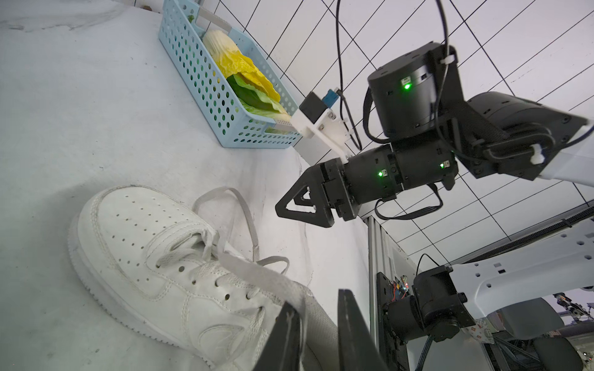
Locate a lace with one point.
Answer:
[257, 268]

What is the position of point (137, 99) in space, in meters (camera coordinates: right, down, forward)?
(-0.232, -0.111, 0.283)

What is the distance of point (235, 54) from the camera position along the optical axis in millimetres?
384

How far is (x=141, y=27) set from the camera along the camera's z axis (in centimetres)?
37.5

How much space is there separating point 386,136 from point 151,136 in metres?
0.286

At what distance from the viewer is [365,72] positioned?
48.9 centimetres

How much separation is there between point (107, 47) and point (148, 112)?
11.2cm

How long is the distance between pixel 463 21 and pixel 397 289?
21.56 inches

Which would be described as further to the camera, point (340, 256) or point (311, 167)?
point (340, 256)

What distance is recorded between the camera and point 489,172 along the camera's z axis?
0.188 meters

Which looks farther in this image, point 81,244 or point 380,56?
point 380,56

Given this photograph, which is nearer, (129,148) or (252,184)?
(129,148)

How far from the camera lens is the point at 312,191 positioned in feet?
0.728

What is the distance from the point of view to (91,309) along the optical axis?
0.155 metres

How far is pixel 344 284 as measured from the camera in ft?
1.247

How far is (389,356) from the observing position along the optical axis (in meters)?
0.348

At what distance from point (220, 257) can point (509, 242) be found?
75.0 centimetres

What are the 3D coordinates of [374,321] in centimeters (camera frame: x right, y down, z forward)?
(12.3, 23.2, 38.2)
